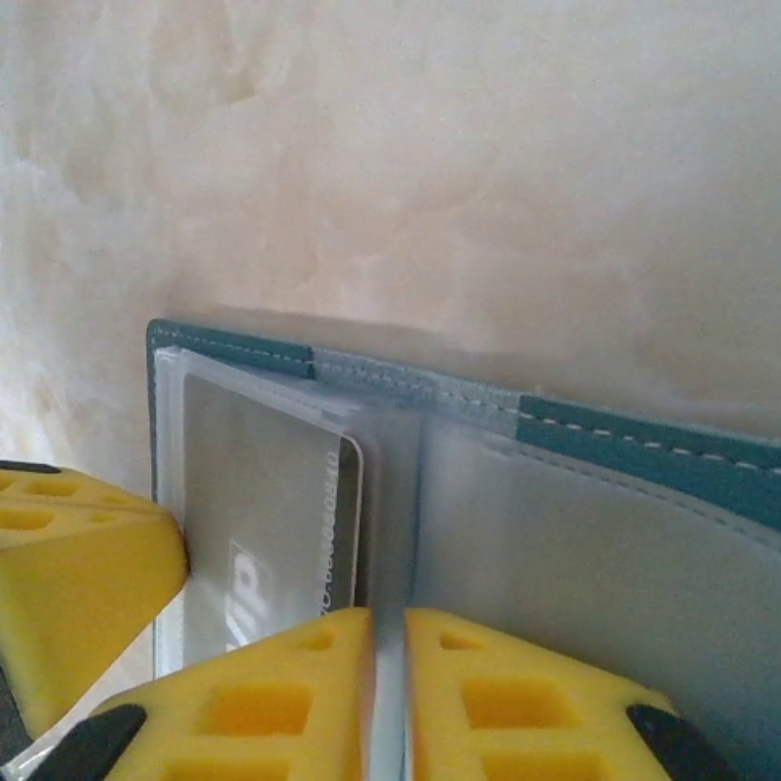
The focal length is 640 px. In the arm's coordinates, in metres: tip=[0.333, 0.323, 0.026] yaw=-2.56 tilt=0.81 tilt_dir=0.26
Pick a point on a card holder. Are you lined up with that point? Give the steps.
Card holder: at (718, 568)
Going straight down, the gripper lands at: (400, 632)
Error right in the picture ≈ 0.039 m
Error up in the picture ≈ 0.021 m
Picture right, in the arm's axes = (cos(yaw), sin(yaw)) = (cos(-2.56), sin(-2.56)) = (-0.836, -0.549)
Picture up, in the arm's axes = (-sin(yaw), cos(yaw)) = (0.549, -0.836)
Move = error right * picture right + error up * picture up = 0.039 * (-0.836, -0.549) + 0.021 * (0.549, -0.836) = (-0.021, -0.039) m
Target = tip + move = (0.333, 0.323) + (-0.021, -0.039) = (0.312, 0.284) m
Length of the move = sqrt((-0.021)^2 + (-0.039)^2) = 0.044 m
Lined up (within 0.02 m)? 0.044 >= 0.02, so no
